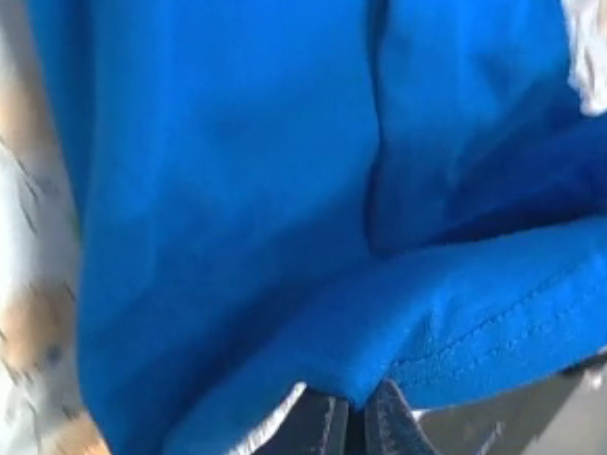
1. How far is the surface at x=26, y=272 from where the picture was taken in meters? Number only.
0.160
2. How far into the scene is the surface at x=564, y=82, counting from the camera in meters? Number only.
0.289
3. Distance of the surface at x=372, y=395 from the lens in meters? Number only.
0.129
